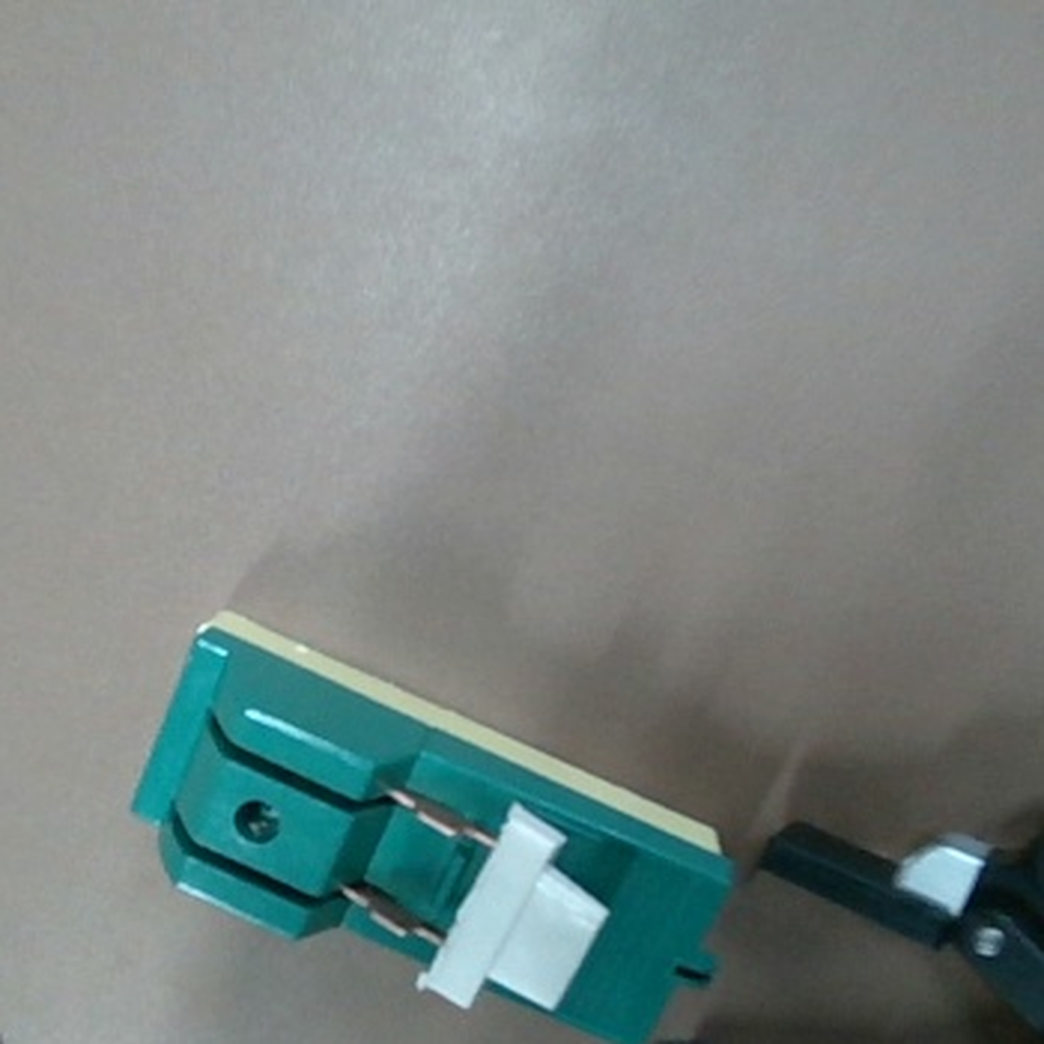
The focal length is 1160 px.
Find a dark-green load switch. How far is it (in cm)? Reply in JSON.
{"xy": [314, 800], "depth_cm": 21.4}
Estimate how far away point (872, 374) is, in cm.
22.7
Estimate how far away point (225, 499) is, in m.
0.250
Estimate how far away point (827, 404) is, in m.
0.229
